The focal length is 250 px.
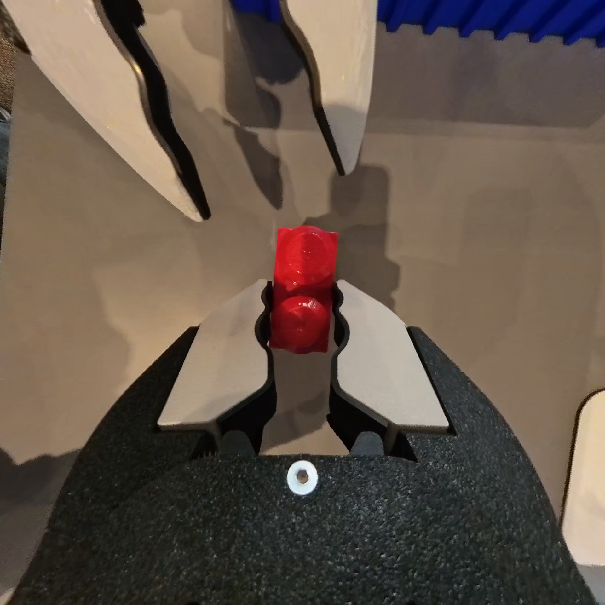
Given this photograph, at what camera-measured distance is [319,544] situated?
0.04 meters

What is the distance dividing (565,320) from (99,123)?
0.35m

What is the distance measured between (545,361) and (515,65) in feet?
0.87

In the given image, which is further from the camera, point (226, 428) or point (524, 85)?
point (524, 85)

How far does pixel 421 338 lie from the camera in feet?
0.29

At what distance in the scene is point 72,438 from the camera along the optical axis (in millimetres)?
204

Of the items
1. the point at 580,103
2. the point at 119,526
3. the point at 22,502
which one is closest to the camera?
the point at 119,526

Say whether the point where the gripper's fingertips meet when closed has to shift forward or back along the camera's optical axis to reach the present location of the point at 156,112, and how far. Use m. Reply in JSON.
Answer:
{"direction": "back", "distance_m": 0.066}

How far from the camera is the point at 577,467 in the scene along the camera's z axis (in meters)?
0.24

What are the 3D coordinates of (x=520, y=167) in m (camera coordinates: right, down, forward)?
(0.193, -0.120, 0.225)

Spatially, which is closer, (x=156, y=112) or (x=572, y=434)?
(x=156, y=112)

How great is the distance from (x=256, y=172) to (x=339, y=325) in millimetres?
168

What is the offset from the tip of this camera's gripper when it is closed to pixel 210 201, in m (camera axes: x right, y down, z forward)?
(-0.074, -0.072, 0.063)

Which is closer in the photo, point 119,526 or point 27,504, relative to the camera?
point 119,526

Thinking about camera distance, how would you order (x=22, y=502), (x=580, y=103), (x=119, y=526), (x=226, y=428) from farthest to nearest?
(x=580, y=103), (x=22, y=502), (x=226, y=428), (x=119, y=526)

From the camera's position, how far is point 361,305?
0.10 m

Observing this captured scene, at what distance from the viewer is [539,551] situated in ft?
0.14

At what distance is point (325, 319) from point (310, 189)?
14.1 centimetres

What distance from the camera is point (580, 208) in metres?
0.23

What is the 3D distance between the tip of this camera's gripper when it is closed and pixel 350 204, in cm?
11.1

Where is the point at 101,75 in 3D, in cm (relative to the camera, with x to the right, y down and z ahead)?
(-5.3, -6.1, 6.8)

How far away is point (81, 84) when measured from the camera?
0.07m

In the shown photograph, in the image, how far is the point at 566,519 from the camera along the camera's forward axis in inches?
9.41

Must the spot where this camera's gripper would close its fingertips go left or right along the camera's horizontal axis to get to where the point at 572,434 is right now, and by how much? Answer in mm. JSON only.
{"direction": "right", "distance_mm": 256}

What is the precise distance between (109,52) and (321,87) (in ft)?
0.18

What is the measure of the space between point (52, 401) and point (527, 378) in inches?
16.08

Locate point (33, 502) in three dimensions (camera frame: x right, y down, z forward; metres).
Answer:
(-0.215, 0.160, 0.203)
